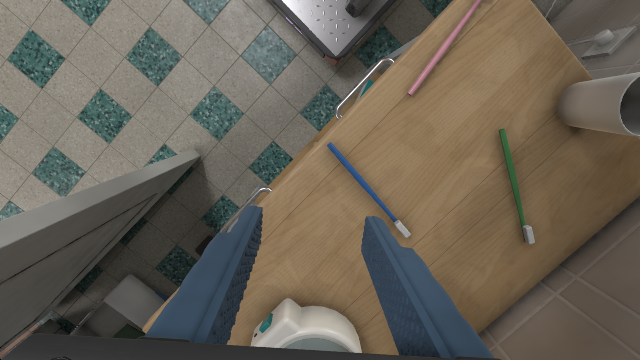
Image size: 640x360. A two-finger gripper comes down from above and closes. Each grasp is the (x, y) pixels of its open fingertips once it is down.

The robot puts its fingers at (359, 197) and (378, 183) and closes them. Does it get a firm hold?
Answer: Yes

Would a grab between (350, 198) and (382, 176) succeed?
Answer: Yes

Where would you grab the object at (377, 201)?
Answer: [[359, 196], [377, 181]]

